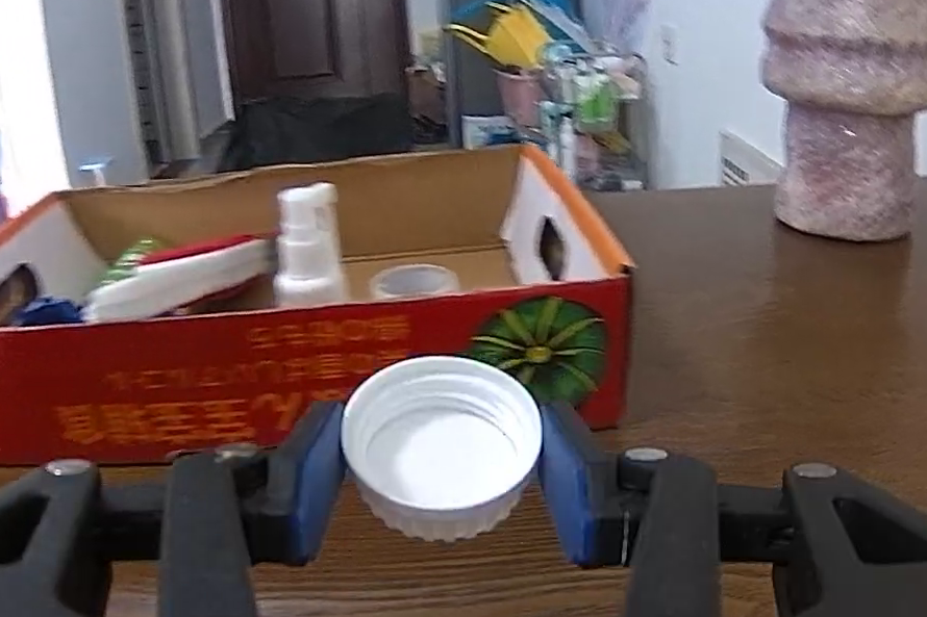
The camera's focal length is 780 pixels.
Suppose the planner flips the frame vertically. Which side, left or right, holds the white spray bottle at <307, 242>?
left

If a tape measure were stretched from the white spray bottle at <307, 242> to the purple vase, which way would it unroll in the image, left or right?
right

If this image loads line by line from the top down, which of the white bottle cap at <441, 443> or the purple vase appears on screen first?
the purple vase

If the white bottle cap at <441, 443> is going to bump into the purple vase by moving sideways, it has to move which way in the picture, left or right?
right

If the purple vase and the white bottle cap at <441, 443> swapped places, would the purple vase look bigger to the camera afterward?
yes

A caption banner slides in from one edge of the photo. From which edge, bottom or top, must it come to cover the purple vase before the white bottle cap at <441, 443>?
top

